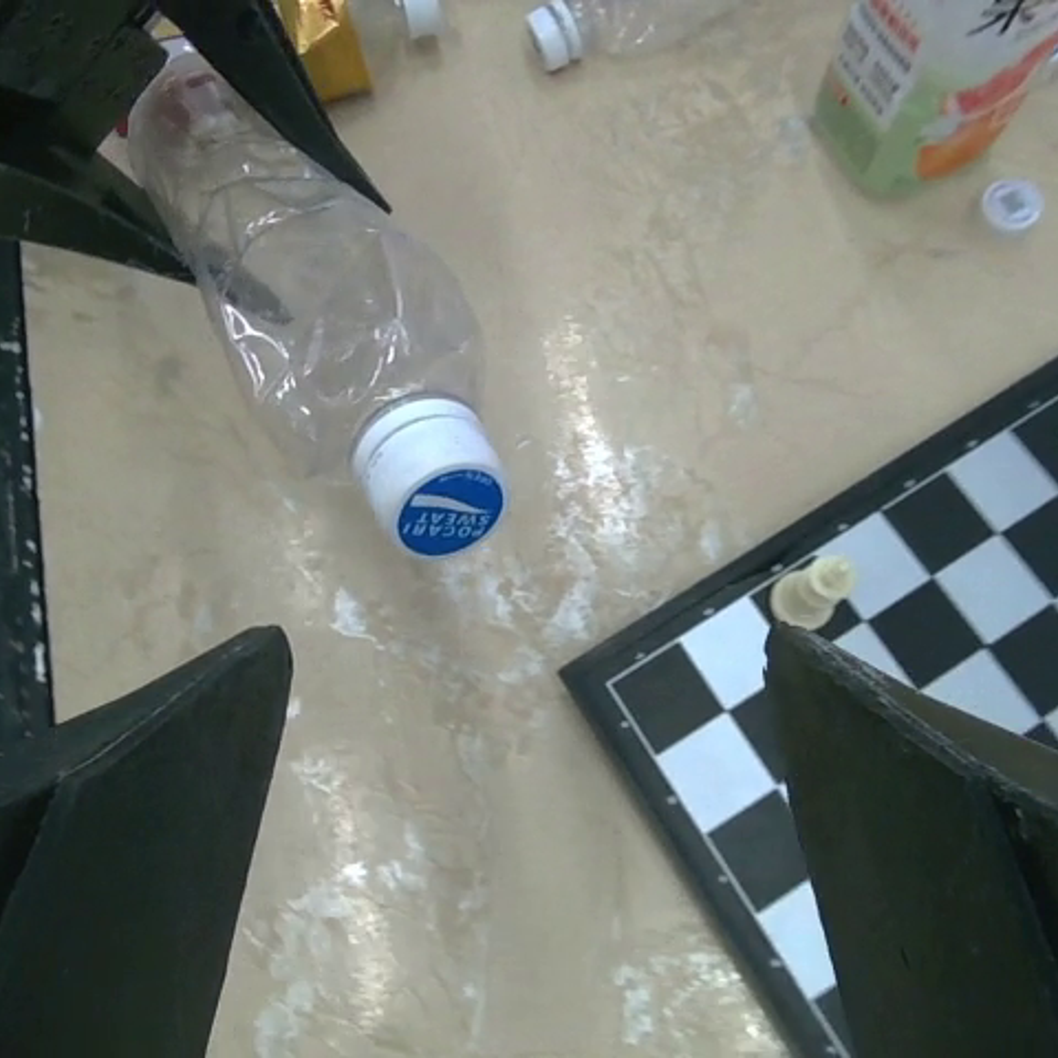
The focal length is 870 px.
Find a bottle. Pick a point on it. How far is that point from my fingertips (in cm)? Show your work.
Where the fingertips would meet: pixel (524, 646), depth ≈ 14.9 cm
Bottle: pixel (347, 329), depth ≈ 20.3 cm
Ahead = object depth − fingertip depth = 20.3 − 14.9 = 5.4 cm
Right of the fingertips ≈ -4.2 cm
Down from the fingertips ≈ -6.8 cm
Straight-line distance = √(ahead² + right² + down²) = √(5.4² + (-4.2)² + (-6.8)²) = 9.6 cm
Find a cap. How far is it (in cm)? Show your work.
Location: (424, 463)
Edges: (396, 407), (466, 547)
Apparent span = √((466 − 396)² + (547 − 407)²) = 157 px
Actual span ≈ 3.4 cm
Distance from the camera = focal length × actual span ÷ apparent span = 870 × 3.4 ÷ 157 = 18.8 cm
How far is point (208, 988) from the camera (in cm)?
11.4
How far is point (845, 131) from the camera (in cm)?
43.1
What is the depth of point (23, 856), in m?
0.07
